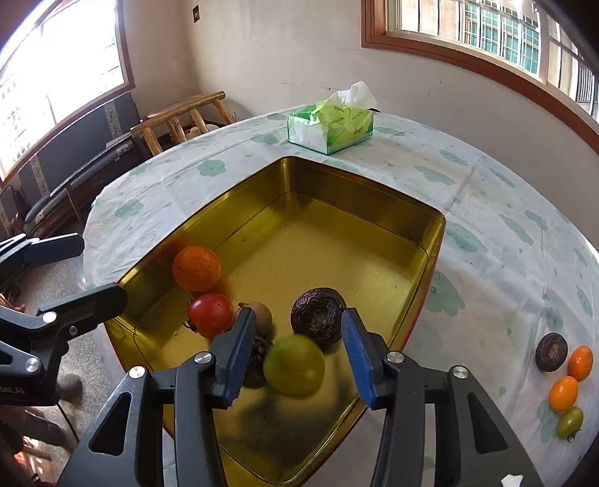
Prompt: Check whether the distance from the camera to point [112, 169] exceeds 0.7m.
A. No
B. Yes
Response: B

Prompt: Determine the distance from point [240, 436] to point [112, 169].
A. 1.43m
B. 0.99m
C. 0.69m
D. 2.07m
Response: D

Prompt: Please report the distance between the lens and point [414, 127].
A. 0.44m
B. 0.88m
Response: A

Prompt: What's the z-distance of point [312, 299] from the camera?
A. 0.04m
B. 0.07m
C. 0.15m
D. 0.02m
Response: C

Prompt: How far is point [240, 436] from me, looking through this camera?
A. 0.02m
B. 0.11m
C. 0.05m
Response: B

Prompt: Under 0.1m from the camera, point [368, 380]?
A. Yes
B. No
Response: A

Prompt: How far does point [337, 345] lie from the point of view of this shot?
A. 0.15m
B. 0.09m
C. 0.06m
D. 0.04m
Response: A

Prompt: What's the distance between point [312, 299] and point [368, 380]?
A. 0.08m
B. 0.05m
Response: A

